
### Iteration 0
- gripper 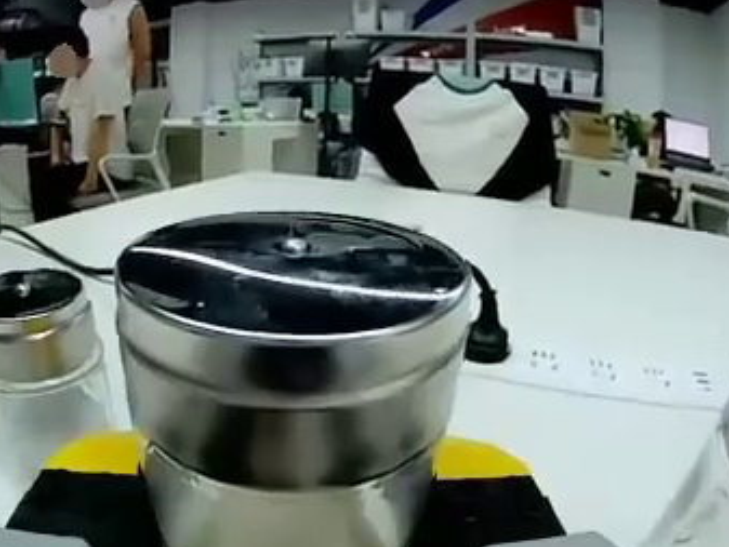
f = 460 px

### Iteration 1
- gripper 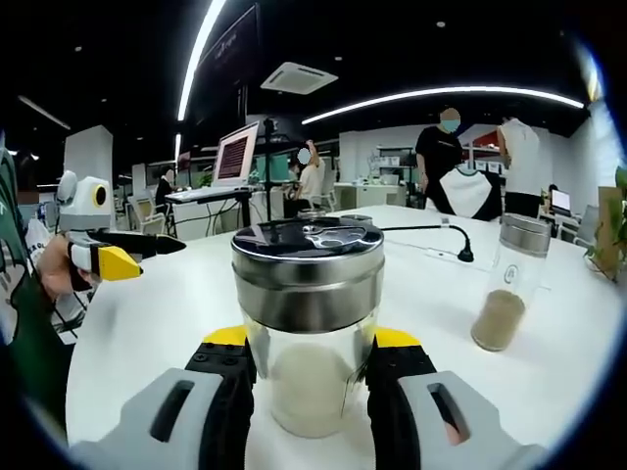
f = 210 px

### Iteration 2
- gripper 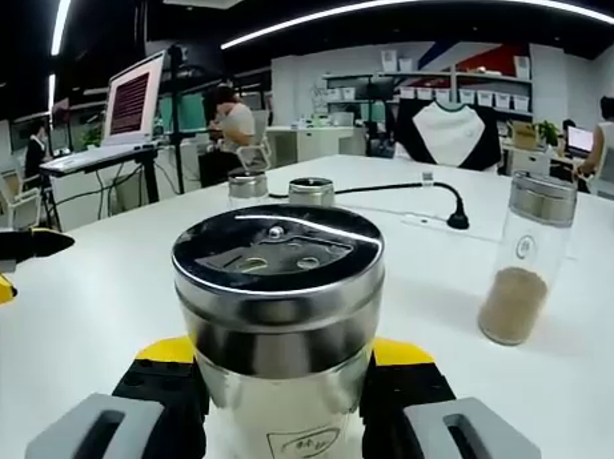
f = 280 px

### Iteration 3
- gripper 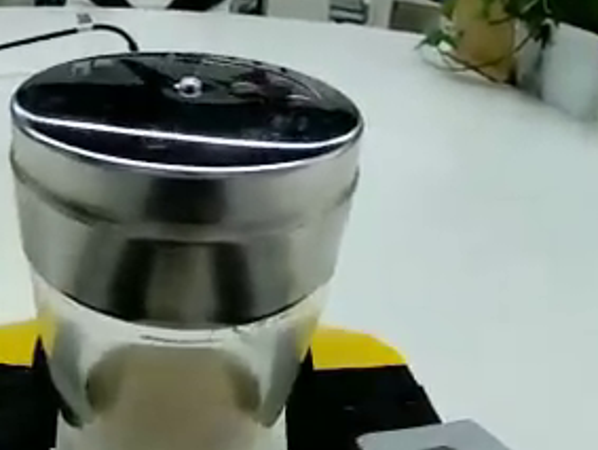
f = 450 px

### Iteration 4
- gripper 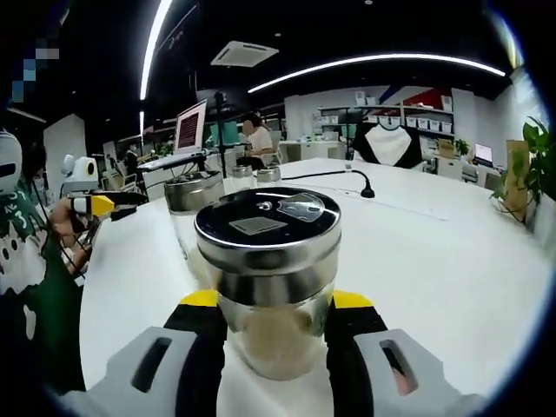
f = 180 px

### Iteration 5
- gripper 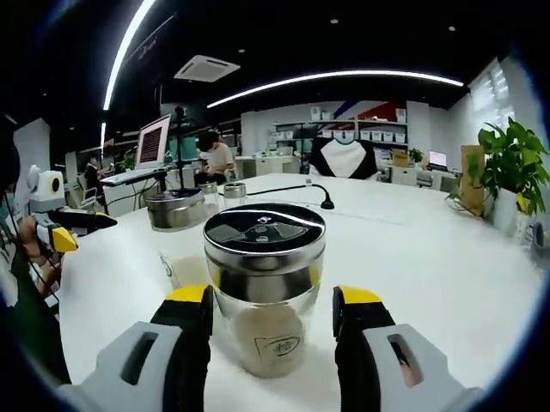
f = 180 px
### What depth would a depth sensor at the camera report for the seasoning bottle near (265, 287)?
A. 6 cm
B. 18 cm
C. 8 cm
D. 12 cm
A

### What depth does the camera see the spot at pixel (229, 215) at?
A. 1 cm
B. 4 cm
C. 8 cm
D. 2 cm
C

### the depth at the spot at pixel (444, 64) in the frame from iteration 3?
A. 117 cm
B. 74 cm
B

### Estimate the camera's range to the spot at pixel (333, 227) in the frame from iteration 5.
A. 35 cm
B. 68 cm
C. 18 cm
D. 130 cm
A

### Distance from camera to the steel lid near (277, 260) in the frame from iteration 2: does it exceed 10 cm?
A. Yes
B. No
B

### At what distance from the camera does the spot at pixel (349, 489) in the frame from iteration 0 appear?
6 cm.

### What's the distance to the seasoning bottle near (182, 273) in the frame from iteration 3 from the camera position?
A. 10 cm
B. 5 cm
B

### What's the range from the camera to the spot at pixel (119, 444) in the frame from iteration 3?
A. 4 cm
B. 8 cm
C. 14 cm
B

